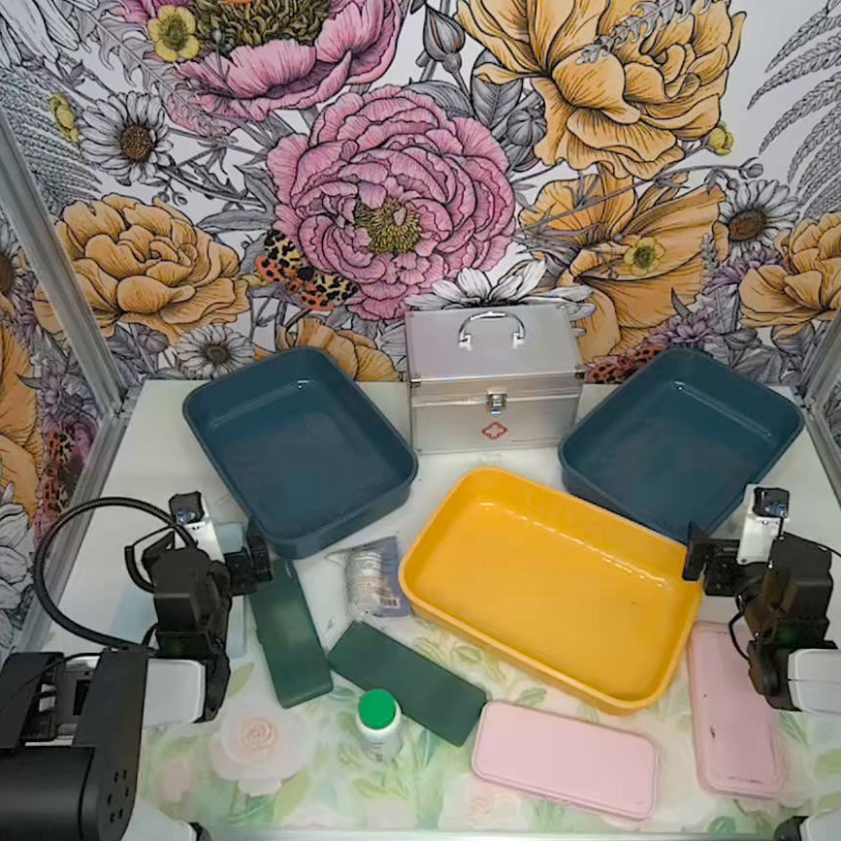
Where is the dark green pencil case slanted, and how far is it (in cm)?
(441, 703), 88.2 cm
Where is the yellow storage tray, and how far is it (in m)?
(494, 556), 1.027 m
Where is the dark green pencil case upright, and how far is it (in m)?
(298, 669), 0.914 m
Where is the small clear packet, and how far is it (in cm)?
(376, 586), 96.5 cm
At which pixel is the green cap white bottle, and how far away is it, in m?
(378, 712), 0.792 m
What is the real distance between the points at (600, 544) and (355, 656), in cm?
37.1
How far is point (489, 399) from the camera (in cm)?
107.2
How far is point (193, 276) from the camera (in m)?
1.107
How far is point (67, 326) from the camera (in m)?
1.122
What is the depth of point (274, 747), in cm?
87.0
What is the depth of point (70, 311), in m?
1.106
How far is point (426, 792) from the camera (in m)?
0.835
